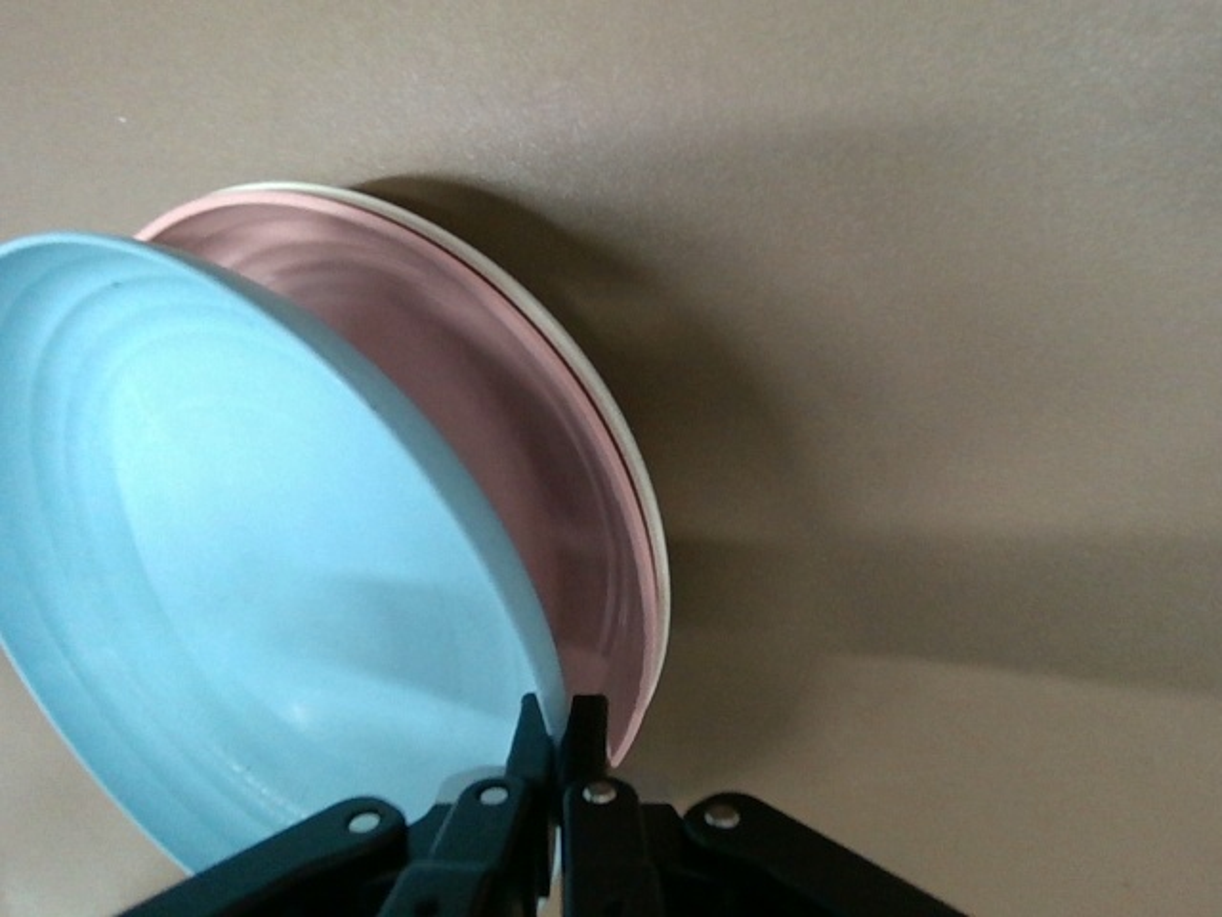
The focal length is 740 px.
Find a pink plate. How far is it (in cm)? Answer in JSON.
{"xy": [497, 442], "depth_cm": 19.8}
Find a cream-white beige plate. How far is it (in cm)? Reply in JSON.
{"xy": [652, 543], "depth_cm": 18.4}
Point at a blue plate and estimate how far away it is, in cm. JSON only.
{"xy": [249, 572], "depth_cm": 20.8}
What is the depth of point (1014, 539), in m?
0.175
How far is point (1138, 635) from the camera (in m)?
0.173
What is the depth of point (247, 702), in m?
0.227
